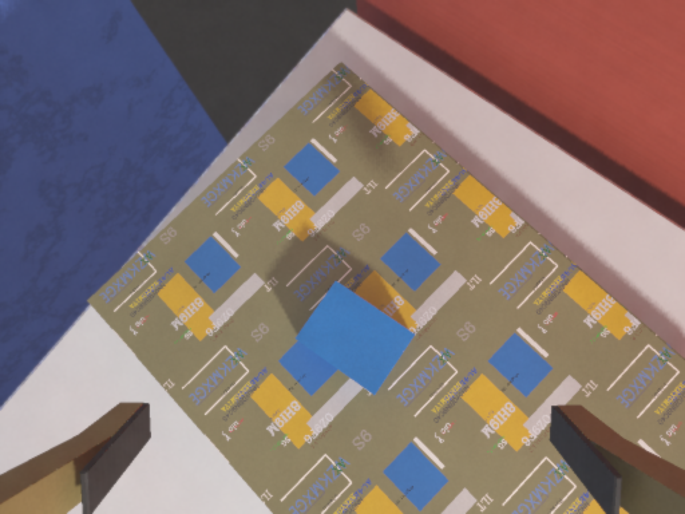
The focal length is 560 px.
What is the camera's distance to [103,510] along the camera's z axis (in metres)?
0.217

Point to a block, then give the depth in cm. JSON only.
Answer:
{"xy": [355, 337], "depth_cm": 19.0}

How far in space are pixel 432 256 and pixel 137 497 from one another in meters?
0.147

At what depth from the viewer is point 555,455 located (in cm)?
18.9

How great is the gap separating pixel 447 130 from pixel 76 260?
2.141 feet

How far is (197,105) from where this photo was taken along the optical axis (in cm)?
75.4

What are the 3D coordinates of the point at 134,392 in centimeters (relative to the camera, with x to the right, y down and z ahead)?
(-8.4, 5.5, 22.6)

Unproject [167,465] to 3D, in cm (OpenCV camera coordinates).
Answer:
(-6.8, 8.1, 21.9)

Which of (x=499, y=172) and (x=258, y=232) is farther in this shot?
(x=499, y=172)

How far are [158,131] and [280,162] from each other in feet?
1.833

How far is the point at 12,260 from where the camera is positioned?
0.648 meters

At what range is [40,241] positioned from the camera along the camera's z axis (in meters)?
0.668

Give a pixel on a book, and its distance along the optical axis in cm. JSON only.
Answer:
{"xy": [422, 271], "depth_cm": 20.6}

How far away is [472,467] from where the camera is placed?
7.47 inches

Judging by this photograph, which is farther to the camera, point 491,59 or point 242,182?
point 491,59

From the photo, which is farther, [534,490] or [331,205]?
[331,205]

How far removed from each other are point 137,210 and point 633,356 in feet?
2.379

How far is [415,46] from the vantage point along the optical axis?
0.284 meters

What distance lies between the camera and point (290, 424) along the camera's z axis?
0.198m
